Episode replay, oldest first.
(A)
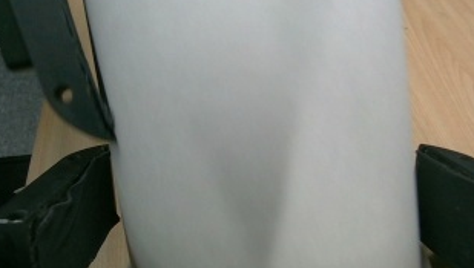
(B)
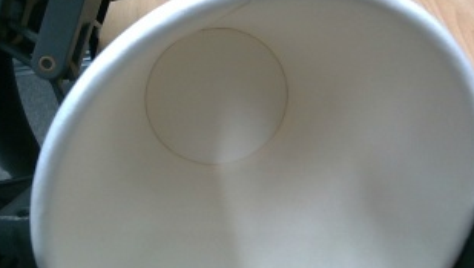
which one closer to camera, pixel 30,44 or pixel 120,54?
Pixel 120,54.
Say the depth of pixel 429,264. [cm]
Approximately 7.6 cm.
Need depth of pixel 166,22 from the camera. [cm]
Approximately 4.9 cm.
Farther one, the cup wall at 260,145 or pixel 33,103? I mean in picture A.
Pixel 33,103.
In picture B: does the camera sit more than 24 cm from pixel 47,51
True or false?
False.
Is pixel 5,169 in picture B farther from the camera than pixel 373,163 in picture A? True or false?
True.
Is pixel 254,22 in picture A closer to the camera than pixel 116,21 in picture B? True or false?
True.
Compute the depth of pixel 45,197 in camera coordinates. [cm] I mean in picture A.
Approximately 6.1 cm.
